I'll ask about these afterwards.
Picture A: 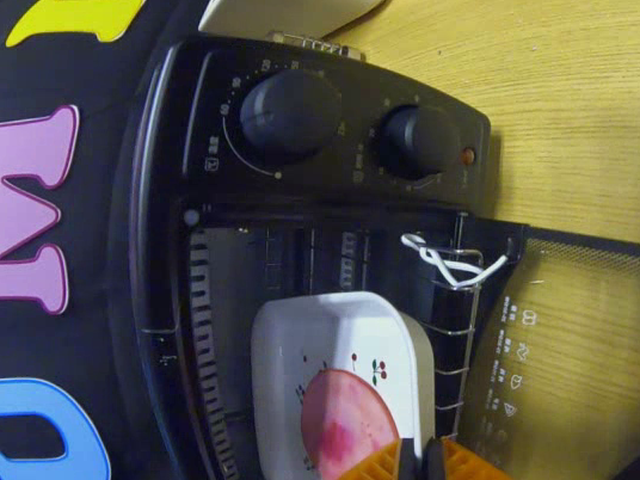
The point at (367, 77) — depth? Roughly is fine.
around 16cm
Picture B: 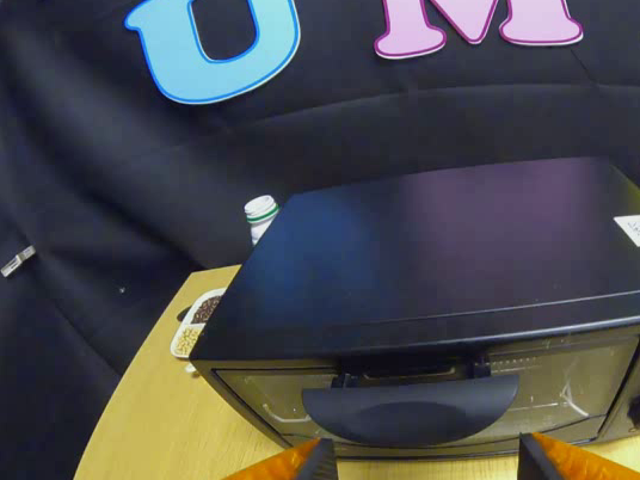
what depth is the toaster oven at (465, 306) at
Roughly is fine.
around 18cm
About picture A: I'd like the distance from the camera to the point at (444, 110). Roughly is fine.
around 18cm
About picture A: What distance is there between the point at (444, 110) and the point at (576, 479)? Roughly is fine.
around 26cm
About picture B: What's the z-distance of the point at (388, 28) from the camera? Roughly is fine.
around 59cm
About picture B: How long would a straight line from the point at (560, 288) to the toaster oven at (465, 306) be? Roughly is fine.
around 5cm
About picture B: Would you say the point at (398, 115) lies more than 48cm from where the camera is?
yes
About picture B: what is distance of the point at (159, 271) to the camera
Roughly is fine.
around 89cm
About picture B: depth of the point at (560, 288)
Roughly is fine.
around 17cm
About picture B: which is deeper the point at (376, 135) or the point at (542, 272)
the point at (376, 135)
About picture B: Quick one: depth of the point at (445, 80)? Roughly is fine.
around 62cm
